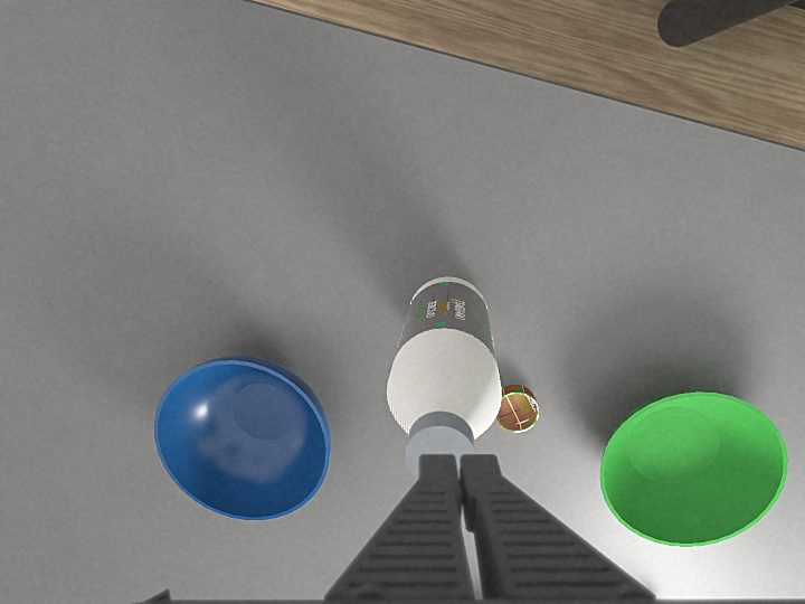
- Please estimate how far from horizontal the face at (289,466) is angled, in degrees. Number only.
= 48
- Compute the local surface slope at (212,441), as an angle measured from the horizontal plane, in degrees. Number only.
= 46
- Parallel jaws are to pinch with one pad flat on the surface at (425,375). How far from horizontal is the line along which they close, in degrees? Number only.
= 24
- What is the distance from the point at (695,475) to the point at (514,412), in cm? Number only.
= 15.3
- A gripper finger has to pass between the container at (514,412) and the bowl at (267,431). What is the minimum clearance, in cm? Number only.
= 12.7
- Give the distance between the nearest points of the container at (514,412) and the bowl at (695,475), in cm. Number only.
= 5.2
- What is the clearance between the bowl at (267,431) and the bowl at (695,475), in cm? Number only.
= 19.9
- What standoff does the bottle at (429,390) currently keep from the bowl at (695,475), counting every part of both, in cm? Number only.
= 11.0
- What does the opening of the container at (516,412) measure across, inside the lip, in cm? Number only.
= 3.2
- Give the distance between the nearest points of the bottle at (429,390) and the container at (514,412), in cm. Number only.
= 4.4
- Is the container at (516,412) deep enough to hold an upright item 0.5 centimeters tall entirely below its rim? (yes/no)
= yes
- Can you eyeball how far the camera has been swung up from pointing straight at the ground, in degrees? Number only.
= 18
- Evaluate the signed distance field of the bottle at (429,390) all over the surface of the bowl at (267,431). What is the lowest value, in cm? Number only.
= 7.8
